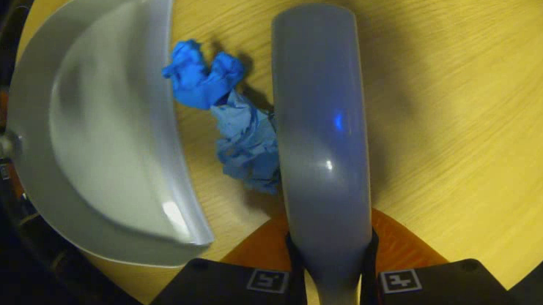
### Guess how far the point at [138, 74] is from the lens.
That's 0.14 metres.

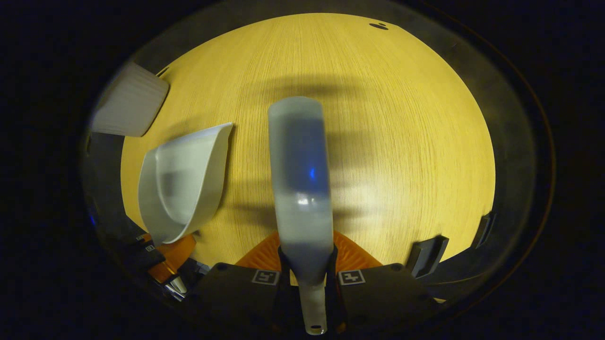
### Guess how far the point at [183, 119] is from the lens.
That's 0.18 metres.

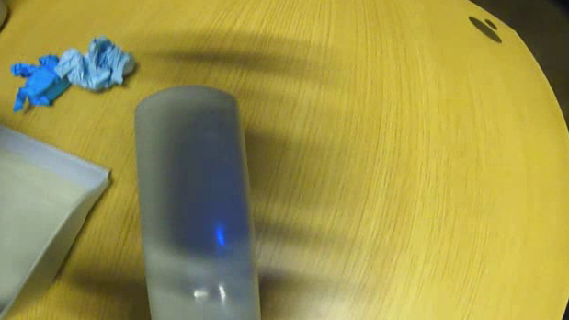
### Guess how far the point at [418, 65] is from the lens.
That's 0.24 metres.

